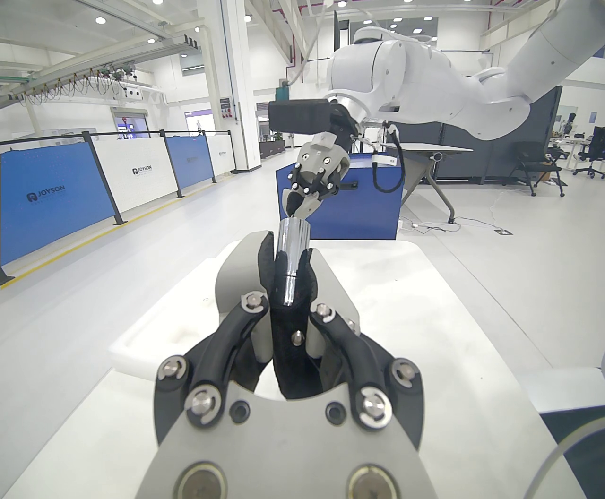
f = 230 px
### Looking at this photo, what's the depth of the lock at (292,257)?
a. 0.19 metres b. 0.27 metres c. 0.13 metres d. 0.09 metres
c

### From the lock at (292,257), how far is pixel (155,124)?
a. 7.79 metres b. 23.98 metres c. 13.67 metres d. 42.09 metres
a

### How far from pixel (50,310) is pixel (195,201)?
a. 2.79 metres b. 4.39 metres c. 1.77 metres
a

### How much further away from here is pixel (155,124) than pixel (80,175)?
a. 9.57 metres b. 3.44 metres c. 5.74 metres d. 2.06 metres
b

